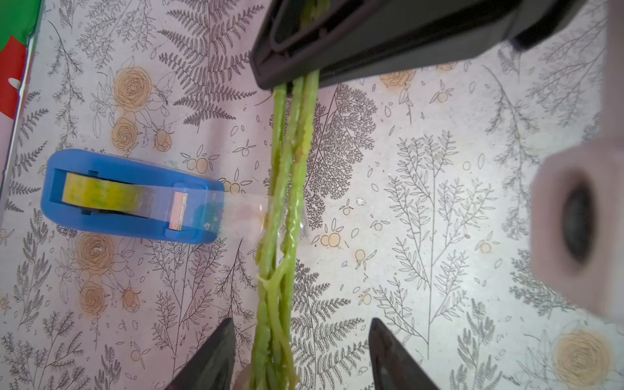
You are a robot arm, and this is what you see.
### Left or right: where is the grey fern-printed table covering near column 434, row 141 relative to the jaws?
Right

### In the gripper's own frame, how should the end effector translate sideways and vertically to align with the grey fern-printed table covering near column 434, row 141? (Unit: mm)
101 millimetres to the right; 51 millimetres up

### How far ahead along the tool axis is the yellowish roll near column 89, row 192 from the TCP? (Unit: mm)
66 millimetres

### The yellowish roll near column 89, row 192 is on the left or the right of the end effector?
Left

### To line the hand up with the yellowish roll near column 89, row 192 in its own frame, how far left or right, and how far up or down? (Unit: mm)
138 millimetres to the left; 30 millimetres up

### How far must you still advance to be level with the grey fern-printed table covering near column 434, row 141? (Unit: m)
0.109 metres

